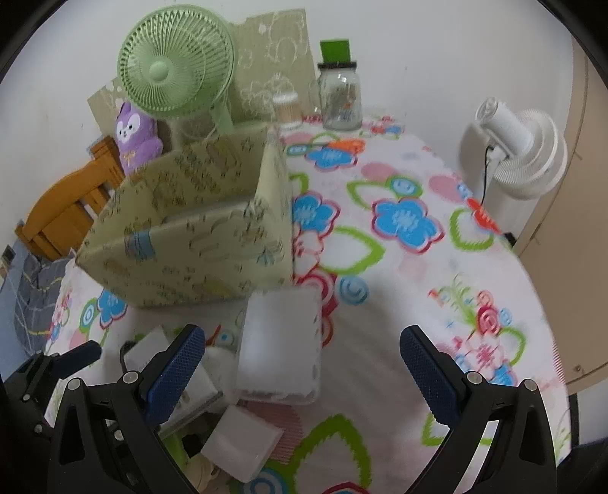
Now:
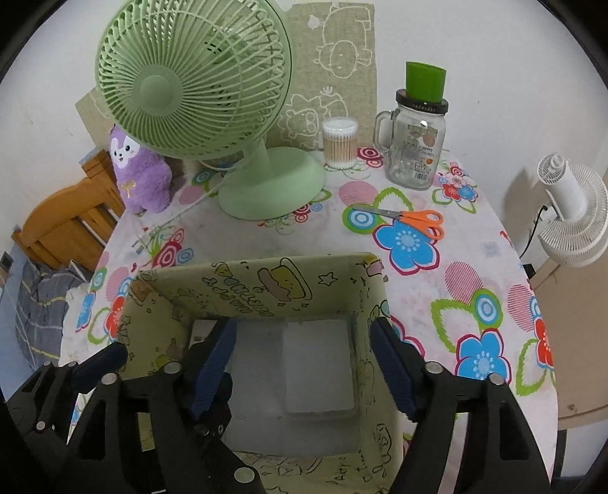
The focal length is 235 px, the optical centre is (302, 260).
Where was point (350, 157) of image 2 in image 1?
[295, 118]
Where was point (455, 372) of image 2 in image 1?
[372, 223]
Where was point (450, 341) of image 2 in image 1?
[365, 203]
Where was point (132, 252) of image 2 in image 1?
hidden
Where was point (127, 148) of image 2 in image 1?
[130, 127]
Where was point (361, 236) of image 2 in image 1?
[295, 157]
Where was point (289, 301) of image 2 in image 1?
[228, 171]
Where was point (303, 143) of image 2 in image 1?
[263, 118]
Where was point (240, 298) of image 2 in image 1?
[197, 174]
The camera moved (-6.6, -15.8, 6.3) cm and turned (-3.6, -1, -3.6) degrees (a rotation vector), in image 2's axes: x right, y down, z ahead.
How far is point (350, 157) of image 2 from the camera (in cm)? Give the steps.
Match in image 1: (295, 118)
Lens distortion: too large to triangulate
Depth ≈ 34.8 cm
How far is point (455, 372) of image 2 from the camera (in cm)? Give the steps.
Match in image 1: (372, 223)
Lens distortion: too large to triangulate
Depth ≈ 17.1 cm
